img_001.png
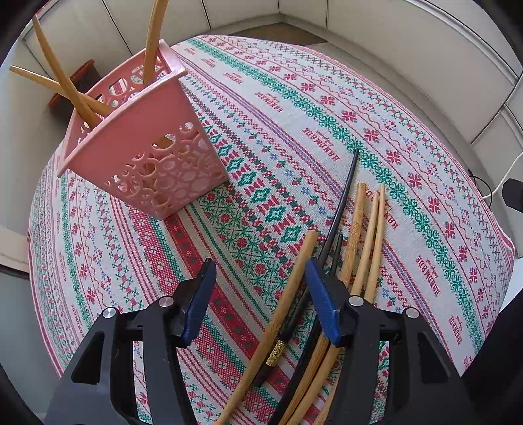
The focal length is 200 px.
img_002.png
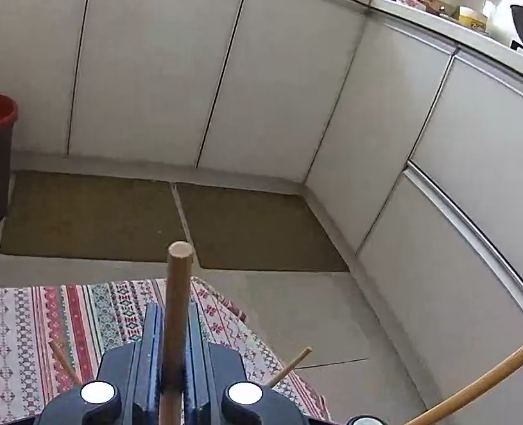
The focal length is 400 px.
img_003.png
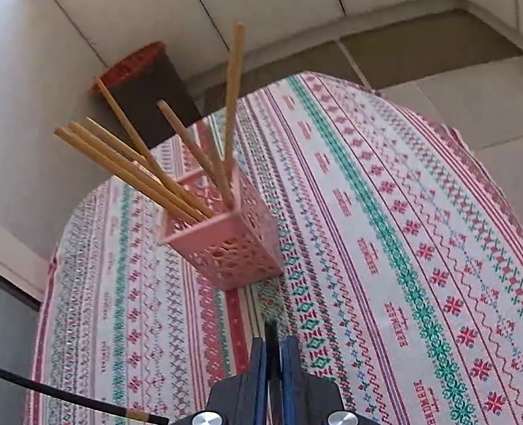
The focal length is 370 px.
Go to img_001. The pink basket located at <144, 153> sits 0.087 metres from the camera.
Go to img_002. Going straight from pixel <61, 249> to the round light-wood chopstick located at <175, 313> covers 0.912 metres.
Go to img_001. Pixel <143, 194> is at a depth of 0.114 metres.
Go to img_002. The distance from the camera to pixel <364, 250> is 1.124 metres.
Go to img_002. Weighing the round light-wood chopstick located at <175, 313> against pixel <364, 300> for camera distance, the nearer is the round light-wood chopstick located at <175, 313>.
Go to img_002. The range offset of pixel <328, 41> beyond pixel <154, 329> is 1.022 metres.
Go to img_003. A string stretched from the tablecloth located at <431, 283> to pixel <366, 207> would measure 0.107 metres.
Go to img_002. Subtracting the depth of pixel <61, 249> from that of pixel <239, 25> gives 0.133 metres.
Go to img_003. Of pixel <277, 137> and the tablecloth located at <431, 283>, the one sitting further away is pixel <277, 137>.
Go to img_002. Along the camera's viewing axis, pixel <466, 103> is 0.810 metres out.
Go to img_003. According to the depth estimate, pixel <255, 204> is 0.340 metres from the camera.
